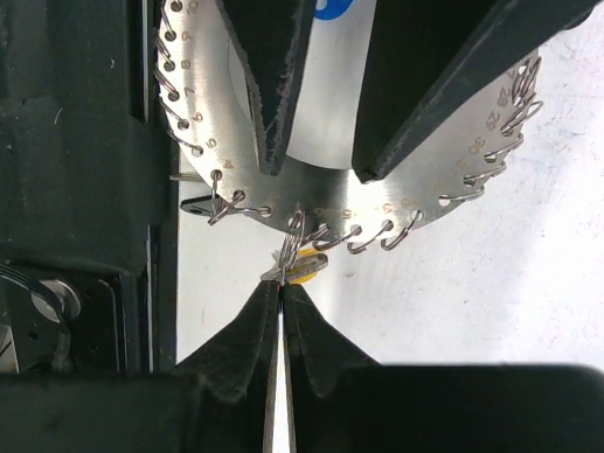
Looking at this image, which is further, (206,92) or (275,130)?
(206,92)

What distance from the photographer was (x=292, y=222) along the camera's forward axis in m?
0.164

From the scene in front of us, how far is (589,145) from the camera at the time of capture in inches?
8.07

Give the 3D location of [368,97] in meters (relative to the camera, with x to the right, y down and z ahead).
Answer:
(0.017, -0.032, 0.116)

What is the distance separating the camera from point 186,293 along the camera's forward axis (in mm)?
262

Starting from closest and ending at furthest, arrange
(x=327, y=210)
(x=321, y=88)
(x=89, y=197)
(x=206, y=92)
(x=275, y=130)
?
1. (x=275, y=130)
2. (x=206, y=92)
3. (x=327, y=210)
4. (x=321, y=88)
5. (x=89, y=197)

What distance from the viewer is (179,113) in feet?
0.488

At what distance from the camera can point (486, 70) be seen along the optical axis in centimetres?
8.0

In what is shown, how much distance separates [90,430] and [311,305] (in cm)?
9.1

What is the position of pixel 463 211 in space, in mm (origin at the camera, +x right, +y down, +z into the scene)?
(77, -7, 223)

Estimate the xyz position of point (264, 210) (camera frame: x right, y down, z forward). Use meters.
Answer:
(-0.013, -0.006, 0.163)

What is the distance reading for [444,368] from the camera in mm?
34

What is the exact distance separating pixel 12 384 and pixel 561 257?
0.805 feet

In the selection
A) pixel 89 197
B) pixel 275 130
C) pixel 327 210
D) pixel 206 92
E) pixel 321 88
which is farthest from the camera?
pixel 89 197

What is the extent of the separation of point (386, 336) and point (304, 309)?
0.514ft

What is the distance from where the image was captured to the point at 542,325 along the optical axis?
244 millimetres

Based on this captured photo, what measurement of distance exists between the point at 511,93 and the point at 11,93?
225 millimetres

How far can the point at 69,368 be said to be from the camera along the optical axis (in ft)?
0.909

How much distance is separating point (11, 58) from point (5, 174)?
0.201 ft

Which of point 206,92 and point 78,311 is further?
point 78,311

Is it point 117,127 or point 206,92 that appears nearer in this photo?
point 206,92

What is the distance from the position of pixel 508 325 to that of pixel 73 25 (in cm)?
26.2

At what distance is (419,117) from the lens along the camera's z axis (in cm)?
9.2
